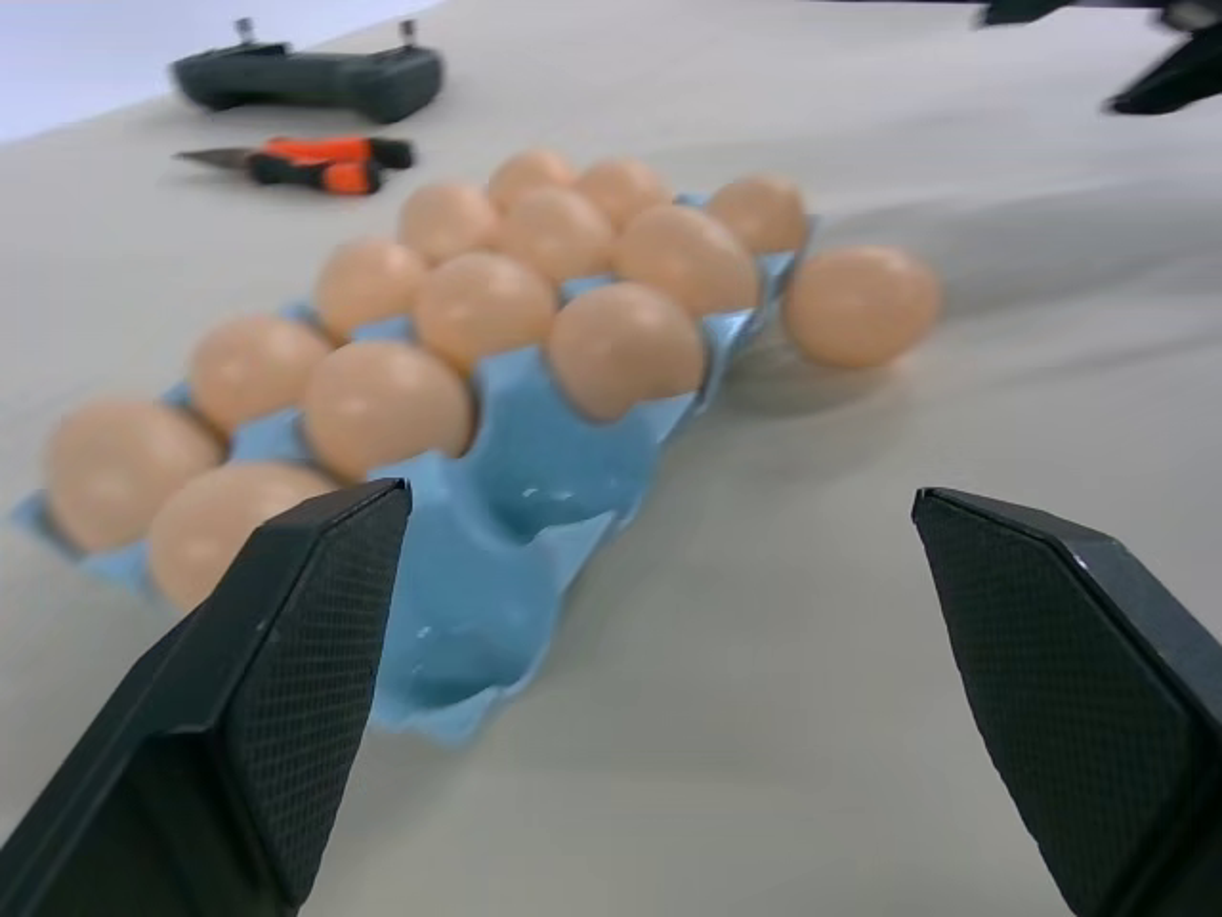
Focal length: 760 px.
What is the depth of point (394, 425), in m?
0.191
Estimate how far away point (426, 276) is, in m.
0.229
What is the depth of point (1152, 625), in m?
0.063
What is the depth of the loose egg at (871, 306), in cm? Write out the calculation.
Physical size ~ 4.9 cm
Opposite edges: (783, 306), (940, 306)
Apparent size = 940 - 783 = 157 px
Depth = focal length * physical size / apparent size = 760 * 4.9 / 157 = 23.7 cm
